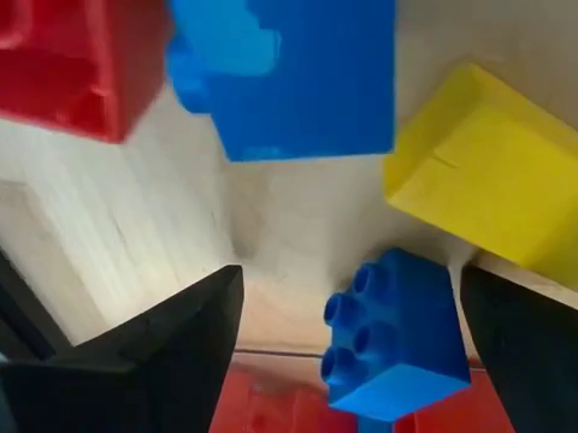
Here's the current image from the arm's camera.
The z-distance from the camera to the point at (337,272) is 11 cm.
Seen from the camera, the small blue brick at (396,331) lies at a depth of 8 cm.
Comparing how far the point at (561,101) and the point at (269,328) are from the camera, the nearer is the point at (561,101).
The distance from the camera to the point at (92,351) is 6 cm.
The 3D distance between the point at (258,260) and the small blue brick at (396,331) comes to 4 cm.
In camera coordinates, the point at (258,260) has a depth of 11 cm.
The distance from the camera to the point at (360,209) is 9 cm.
